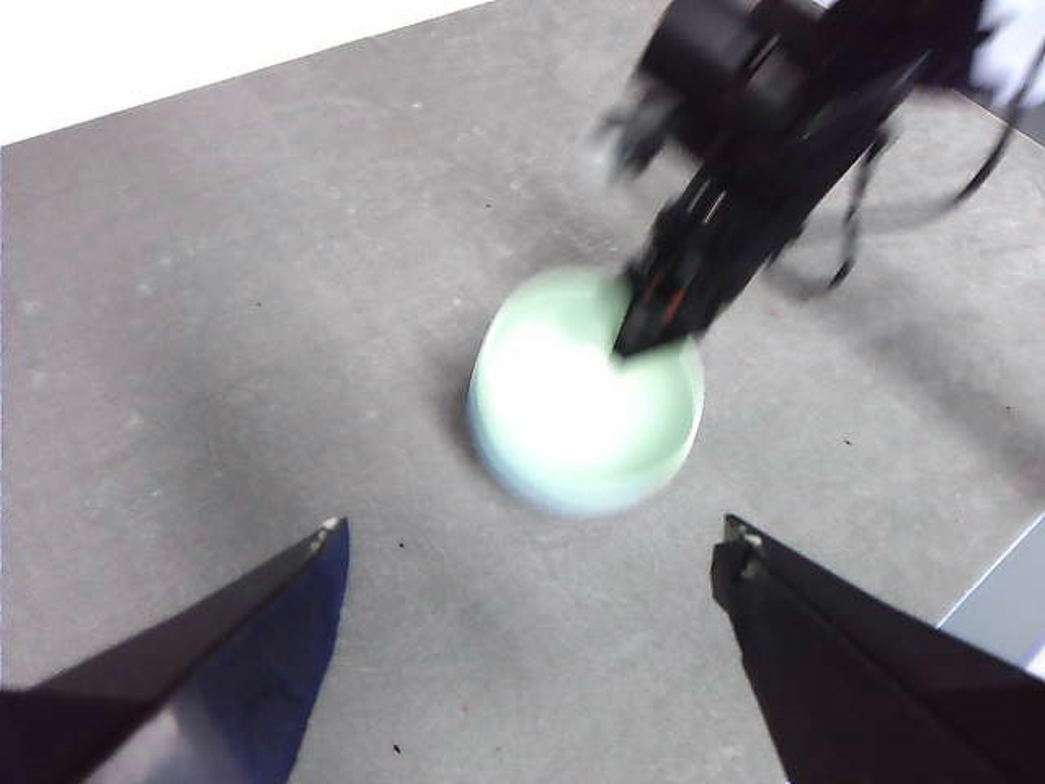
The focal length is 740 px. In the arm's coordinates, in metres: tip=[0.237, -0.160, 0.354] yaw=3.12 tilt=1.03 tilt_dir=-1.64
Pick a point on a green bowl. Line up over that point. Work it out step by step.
Green bowl: at (582, 428)
Spot straight below the gripper: below the image
Offset right in the image ≈ 0.050 m
Offset up in the image ≈ 0.205 m
Image right, in the arm's axes = (cos(yaw), sin(yaw)) = (cos(3.12), sin(3.12)) = (-1.000, 0.022)
Image up, in the arm's axes = (-sin(yaw), cos(yaw)) = (-0.022, -1.000)
Move = offset right × image right + offset up × image up = 0.050 × (-1.000, 0.022) + 0.205 × (-0.022, -1.000) = (-0.055, -0.204) m
Goal = tip + move = (0.237, -0.160) + (-0.055, -0.204) = (0.182, -0.364) m
Distance to move = √((-0.055)² + (-0.204)²) = 0.211 m
Lined up to begin with (within 0.02 m)? 0.211 ≥ 0.02, so no
